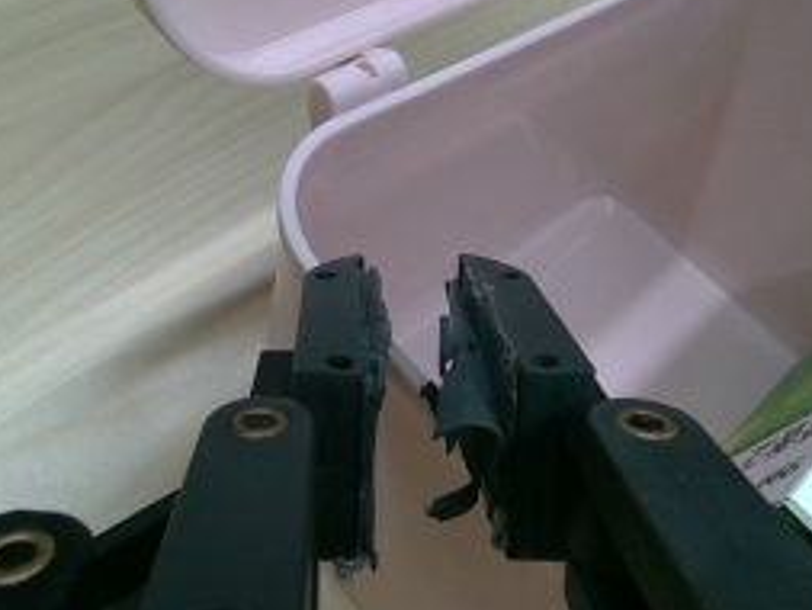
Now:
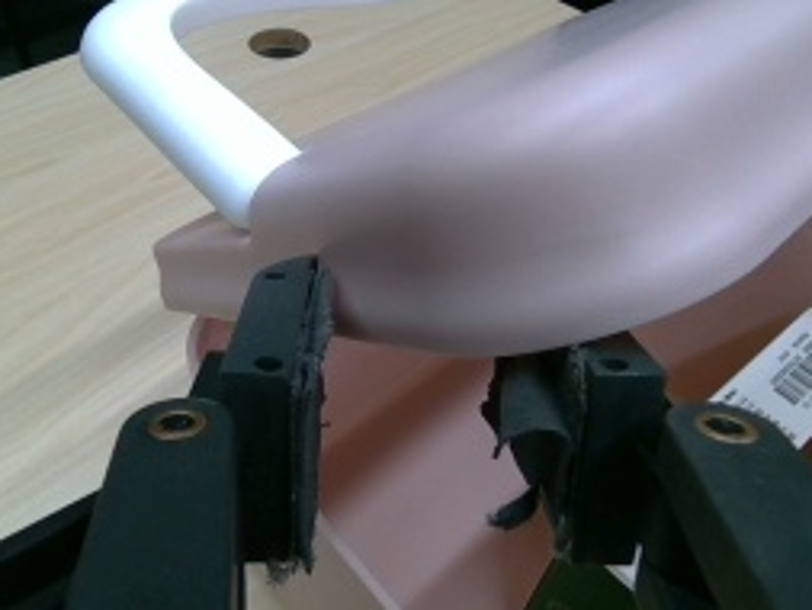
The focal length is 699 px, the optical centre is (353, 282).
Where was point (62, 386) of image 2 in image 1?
[9, 251]
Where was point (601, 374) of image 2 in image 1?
on the gripper
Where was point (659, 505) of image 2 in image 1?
on the gripper
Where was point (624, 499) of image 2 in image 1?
on the gripper
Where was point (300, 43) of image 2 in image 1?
out of view
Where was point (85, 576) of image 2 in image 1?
on the gripper
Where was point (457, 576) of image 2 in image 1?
hidden
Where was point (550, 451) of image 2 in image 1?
on the gripper
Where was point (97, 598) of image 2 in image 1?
on the gripper
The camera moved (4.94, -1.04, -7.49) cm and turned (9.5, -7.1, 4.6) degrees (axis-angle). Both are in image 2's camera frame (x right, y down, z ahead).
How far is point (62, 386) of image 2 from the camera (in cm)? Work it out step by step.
In image 1: (9, 251)
Lens distortion: small
With the camera's turn undone = (9, 251) rotated by (-9.5, 7.1, -4.6) degrees = (112, 389)
Shift in x = 112 − 62 = 50 px
Pixels from centre = 112 − 353 = -241 px
Depth = (focal length × move right − pixels from centre × move ahead) / shift = (699 × 4.94 − (-241) × (-7.49)) / 50 = (3453.06 − 1805.09) / 50 = 1647.97 / 50 = 33.0 cm
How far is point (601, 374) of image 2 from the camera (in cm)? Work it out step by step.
In image 1: it moves with the camera, so can't triangulate
Depth by eye ≈ 7.7 cm
